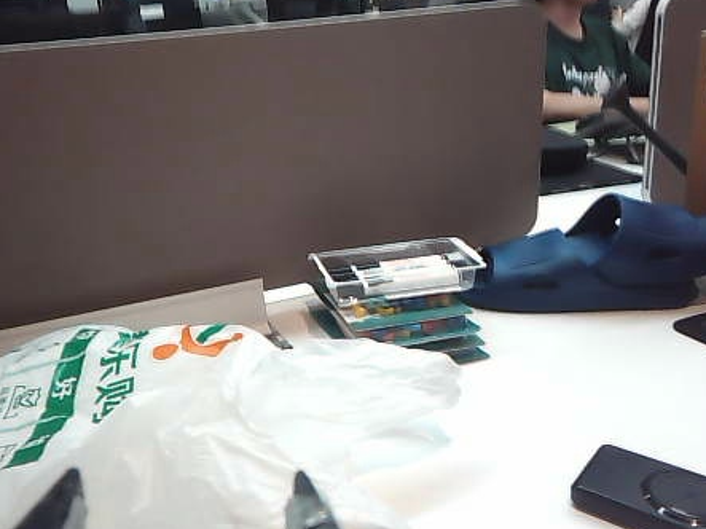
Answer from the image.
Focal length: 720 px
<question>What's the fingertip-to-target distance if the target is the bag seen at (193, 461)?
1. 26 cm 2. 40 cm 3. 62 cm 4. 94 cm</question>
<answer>1</answer>
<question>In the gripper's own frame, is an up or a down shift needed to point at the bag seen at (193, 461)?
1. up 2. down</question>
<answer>2</answer>
